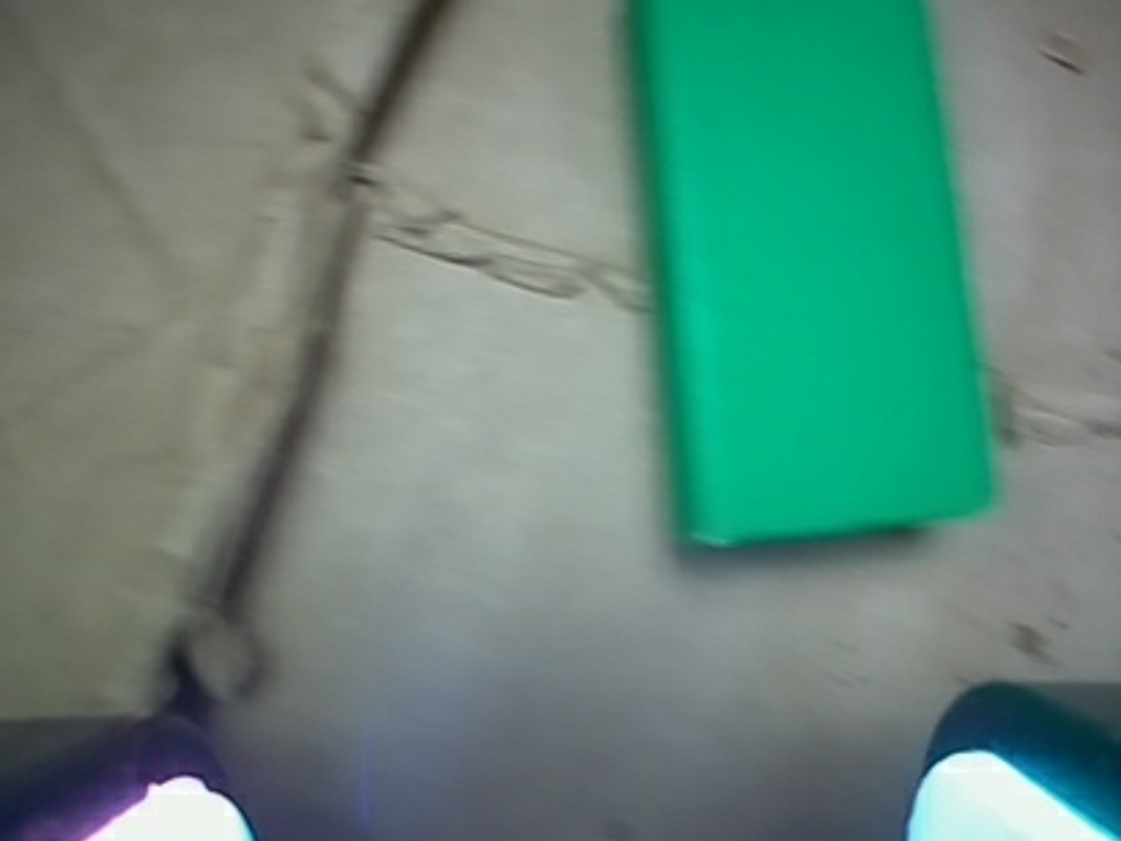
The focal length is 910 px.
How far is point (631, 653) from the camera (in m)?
0.093
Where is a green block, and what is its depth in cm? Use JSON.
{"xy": [826, 382], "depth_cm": 8.1}
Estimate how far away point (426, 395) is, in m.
0.093
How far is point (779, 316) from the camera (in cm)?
8.2
